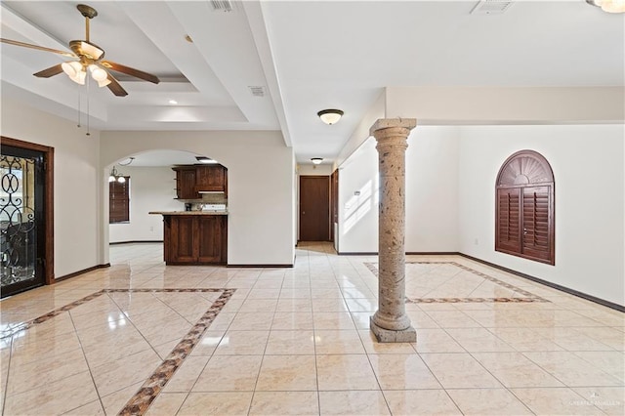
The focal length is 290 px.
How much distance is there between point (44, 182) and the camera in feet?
14.8

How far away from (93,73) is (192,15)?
1.45m

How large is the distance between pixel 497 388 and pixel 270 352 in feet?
5.67

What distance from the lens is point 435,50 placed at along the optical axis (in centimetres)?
233

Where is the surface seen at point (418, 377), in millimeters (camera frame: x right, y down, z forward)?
(787, 1259, 2174)

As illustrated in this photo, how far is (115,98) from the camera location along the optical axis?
4504mm

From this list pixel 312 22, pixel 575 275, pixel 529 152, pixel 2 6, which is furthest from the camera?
pixel 529 152

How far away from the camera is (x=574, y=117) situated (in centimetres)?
296

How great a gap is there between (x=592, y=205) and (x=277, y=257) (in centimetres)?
486

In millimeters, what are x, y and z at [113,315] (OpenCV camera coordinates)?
(-2244, 1219, 3305)

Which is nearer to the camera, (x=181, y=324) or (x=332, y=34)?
(x=332, y=34)

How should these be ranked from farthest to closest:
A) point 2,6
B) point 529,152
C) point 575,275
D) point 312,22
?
point 529,152
point 575,275
point 2,6
point 312,22

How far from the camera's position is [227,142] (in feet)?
18.4

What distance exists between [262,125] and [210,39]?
2.89 meters

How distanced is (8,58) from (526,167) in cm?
746

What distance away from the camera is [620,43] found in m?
2.22

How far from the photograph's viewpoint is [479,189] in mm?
6488

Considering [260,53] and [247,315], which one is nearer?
[260,53]

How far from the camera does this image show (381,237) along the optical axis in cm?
292

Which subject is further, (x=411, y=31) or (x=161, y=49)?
(x=161, y=49)

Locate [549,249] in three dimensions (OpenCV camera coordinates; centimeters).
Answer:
(372, 65, 460)

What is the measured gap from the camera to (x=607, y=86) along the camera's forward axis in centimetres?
294

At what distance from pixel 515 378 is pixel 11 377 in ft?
12.2
